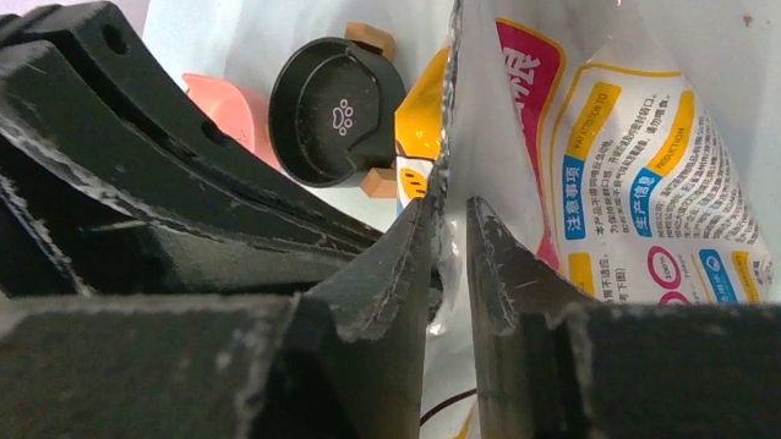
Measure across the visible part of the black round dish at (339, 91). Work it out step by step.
Real span ≈ 12.8 cm
Edge pixels: (322, 186), (347, 40)
Apparent span = sqrt((347 - 322)^2 + (186 - 40)^2) = 148 px
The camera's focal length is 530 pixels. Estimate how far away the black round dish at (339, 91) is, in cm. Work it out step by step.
Depth = focal length * real span / apparent span = 530 * 12.8 / 148 = 45.8 cm
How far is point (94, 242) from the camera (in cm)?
11.7
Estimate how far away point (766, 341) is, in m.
0.034
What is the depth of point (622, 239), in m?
0.206
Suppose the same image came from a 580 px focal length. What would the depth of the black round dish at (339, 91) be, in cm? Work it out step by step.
Depth = focal length * real span / apparent span = 580 * 12.8 / 148 = 50.2 cm
